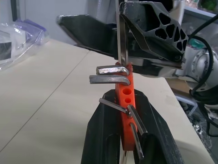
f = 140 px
Question: How far is the red hex key holder at (125, 102) from where the picture was taken, in cm? Answer in JSON.
Answer: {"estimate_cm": 6.9}

Question: Assess if the spot at (31, 129) is at a larger distance from the camera than the loose hex key at (121, 37). Answer in JSON.
Answer: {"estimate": true}

Question: What is the distance between the camera and the spot at (213, 82), in cm? Answer in JSON.
Answer: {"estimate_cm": 21.4}

